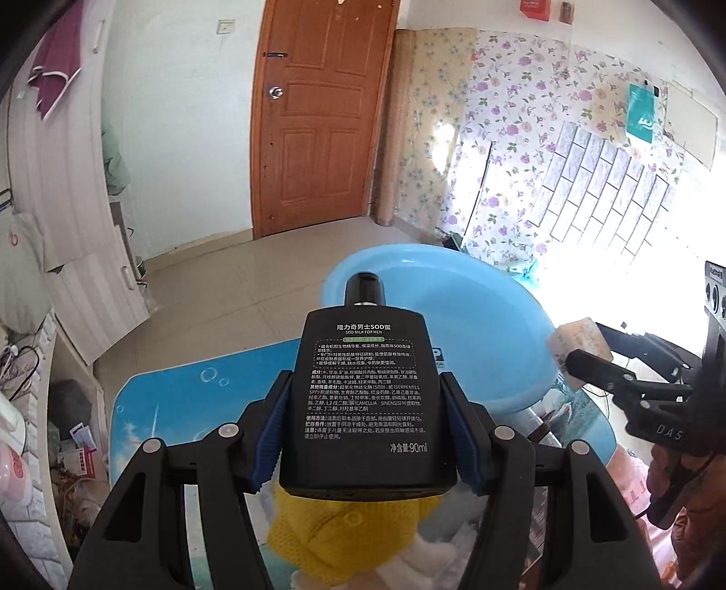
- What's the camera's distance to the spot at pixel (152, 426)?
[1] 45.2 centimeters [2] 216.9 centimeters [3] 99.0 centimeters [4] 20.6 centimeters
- 4
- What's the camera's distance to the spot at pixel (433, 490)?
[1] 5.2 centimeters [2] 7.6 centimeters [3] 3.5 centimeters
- 2
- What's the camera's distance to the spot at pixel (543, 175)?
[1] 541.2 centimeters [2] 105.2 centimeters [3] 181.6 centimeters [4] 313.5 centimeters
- 2
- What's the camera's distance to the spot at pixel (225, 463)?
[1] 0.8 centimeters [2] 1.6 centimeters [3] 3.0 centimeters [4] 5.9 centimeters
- 4
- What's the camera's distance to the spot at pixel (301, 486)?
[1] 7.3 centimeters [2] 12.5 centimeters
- 1
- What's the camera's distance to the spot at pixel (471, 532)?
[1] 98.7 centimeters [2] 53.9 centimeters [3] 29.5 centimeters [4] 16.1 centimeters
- 4
